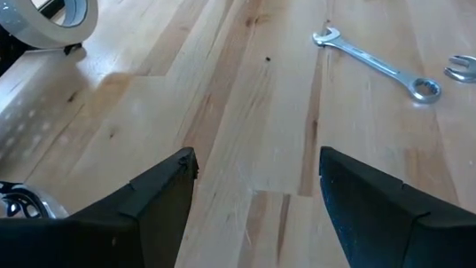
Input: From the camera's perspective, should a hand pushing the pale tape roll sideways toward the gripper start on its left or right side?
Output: Left.
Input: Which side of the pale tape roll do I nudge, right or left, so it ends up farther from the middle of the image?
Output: Right.
